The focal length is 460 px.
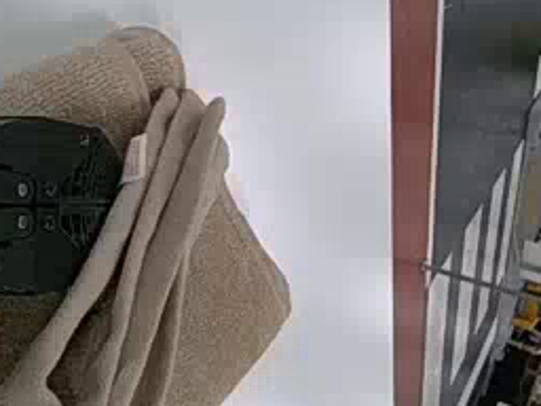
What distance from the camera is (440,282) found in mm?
4048

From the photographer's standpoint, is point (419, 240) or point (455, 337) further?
point (455, 337)

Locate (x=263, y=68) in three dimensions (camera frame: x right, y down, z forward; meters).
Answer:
(-0.005, -0.096, 0.327)

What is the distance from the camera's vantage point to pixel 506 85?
15.109 ft

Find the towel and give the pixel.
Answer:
(231, 292)

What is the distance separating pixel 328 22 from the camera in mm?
373

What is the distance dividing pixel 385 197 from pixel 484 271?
227.46 inches

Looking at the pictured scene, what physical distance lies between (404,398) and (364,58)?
4.14 meters

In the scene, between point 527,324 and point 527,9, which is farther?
point 527,324

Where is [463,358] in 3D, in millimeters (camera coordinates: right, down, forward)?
(2503, 2013, 5815)

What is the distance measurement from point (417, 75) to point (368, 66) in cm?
244.5

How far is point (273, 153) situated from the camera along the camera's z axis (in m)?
0.35

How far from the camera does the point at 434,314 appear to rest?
13.464 feet

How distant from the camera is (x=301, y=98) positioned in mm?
367

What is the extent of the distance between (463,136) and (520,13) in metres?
1.79

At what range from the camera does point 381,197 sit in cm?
52.4

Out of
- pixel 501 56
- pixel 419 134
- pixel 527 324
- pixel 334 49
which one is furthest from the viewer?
pixel 527 324

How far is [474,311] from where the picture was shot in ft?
18.66
